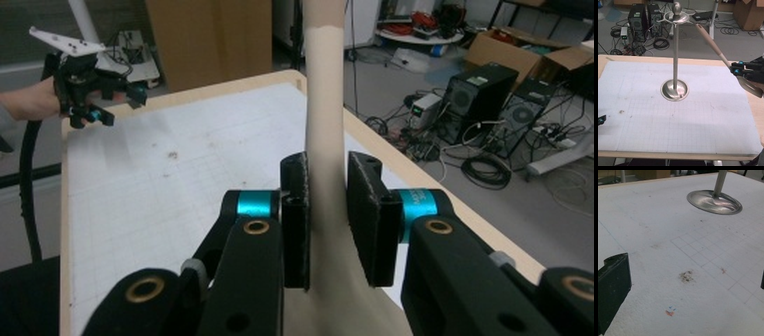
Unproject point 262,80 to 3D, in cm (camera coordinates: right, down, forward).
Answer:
(-9.3, -23.6, 82.5)

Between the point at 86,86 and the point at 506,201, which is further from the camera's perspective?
the point at 506,201

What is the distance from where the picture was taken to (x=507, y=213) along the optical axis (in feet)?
4.455

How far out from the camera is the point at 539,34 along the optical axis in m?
2.488

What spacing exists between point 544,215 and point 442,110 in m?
0.690

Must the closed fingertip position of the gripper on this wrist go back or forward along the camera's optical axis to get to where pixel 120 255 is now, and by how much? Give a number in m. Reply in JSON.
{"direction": "forward", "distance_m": 0.290}

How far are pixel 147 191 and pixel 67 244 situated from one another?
0.125 metres

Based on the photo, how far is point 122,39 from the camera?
2067 millimetres

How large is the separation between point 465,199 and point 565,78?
151.4 cm

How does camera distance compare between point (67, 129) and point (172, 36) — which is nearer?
point (67, 129)

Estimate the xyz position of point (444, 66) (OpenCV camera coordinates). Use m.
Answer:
(1.241, -0.849, 2.542)

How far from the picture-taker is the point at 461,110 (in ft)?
5.188

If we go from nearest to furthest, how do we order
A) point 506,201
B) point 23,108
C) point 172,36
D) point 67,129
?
point 23,108, point 67,129, point 506,201, point 172,36

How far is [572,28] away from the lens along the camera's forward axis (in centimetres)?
231.0

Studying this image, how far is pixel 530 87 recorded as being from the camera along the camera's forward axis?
1538 mm

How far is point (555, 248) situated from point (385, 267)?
5.146ft

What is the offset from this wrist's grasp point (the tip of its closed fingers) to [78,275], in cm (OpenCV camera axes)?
(-28.5, 12.9, 26.8)

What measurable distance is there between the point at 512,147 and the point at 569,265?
628 millimetres

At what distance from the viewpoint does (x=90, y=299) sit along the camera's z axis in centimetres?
35.8

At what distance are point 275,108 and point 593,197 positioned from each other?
167.0 cm

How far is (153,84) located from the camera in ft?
6.584

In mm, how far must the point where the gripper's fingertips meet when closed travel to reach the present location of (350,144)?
504

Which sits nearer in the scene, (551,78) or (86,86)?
(86,86)

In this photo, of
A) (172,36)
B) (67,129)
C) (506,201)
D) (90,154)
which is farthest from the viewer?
(172,36)

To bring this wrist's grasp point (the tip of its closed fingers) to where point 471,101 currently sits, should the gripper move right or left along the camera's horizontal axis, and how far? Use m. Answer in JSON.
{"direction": "right", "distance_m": 0.869}

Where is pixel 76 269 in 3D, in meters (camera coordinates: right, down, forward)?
(-0.282, 0.131, 0.386)

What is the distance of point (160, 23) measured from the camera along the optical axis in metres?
1.761
